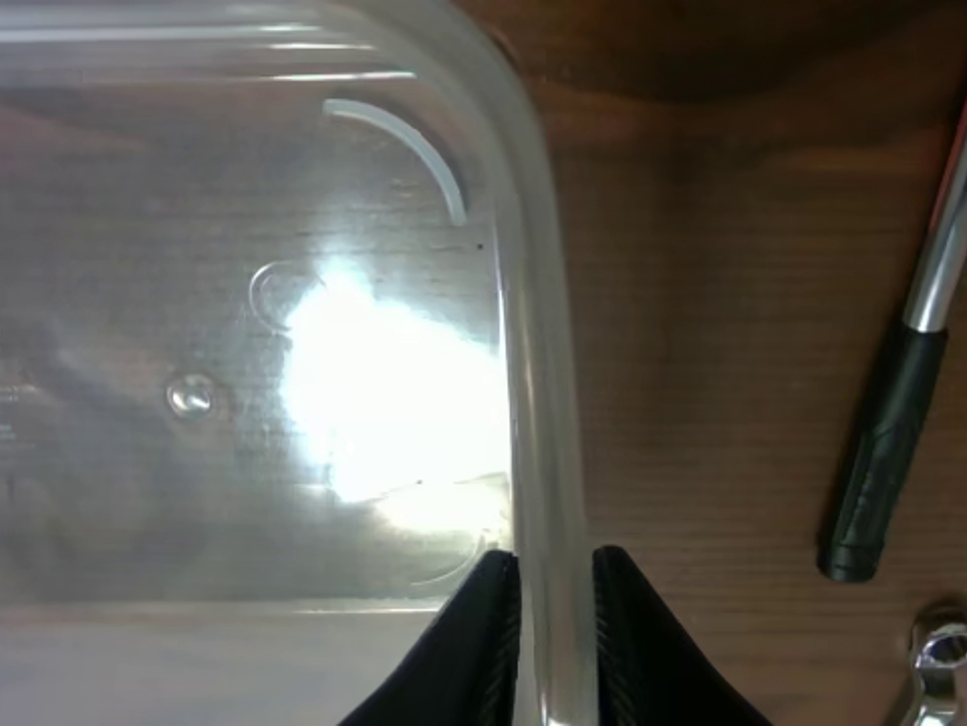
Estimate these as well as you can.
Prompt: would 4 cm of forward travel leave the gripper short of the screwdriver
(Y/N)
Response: Y

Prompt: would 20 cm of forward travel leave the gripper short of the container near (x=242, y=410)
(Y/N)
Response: N

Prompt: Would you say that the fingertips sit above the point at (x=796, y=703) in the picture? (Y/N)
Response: Y

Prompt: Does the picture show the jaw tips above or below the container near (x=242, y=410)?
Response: below

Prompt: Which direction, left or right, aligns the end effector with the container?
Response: left

